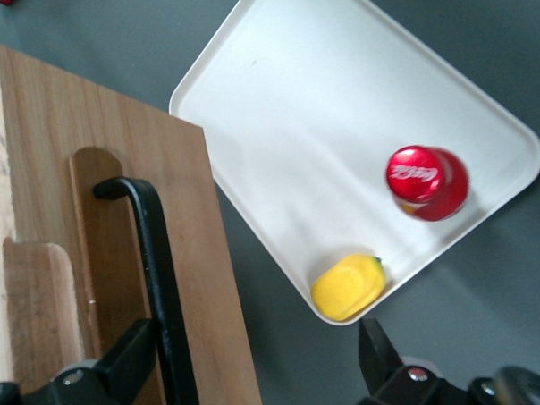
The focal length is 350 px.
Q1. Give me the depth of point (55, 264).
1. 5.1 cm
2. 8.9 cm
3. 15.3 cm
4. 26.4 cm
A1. 3. 15.3 cm

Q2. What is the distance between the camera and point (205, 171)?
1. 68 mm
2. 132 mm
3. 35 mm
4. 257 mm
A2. 4. 257 mm

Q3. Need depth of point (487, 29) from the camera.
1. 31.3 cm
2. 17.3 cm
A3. 1. 31.3 cm

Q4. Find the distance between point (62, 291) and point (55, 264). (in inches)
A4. 0.5 in.

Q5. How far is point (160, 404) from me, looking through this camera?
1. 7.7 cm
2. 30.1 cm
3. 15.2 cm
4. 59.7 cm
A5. 3. 15.2 cm

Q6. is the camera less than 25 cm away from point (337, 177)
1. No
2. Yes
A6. 1. No

